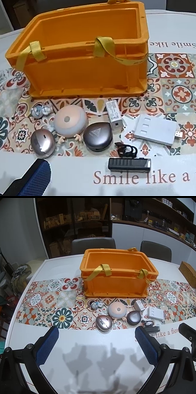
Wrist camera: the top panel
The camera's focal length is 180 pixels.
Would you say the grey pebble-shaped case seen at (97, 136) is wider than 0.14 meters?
Nope
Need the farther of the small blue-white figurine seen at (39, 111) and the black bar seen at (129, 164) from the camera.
The small blue-white figurine
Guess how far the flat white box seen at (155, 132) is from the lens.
~0.324 meters
